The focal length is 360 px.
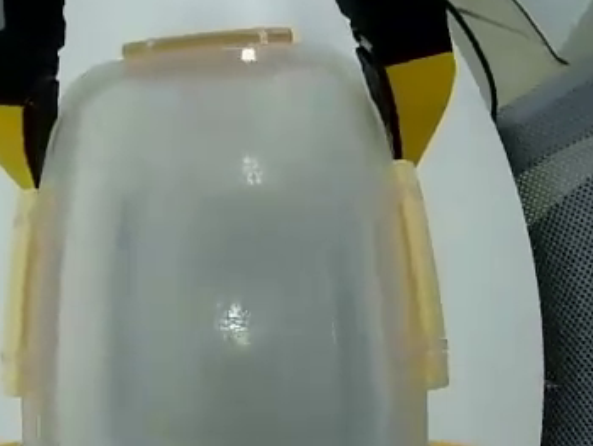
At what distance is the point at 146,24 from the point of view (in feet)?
0.727

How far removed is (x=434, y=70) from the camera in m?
0.088

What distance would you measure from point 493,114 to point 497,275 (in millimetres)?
120

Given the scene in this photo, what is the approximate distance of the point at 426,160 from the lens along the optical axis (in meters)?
0.191

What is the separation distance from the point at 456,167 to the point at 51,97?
195 millimetres

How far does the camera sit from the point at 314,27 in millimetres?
228

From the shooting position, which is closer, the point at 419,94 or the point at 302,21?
the point at 419,94

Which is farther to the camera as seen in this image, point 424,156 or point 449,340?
point 424,156

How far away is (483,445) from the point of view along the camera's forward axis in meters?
0.133

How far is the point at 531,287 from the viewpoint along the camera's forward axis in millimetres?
168

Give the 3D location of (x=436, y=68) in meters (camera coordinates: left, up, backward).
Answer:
(-0.039, 0.043, -0.088)

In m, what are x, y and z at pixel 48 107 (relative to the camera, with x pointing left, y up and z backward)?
(0.075, 0.040, -0.090)

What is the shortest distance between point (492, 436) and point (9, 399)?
0.242m

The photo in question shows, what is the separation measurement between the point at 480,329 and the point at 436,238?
50 mm

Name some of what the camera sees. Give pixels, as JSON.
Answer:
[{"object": "clear plastic food container", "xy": [226, 326]}]

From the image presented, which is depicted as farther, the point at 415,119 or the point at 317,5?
the point at 317,5

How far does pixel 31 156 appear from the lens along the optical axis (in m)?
0.092

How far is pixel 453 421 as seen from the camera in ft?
0.450
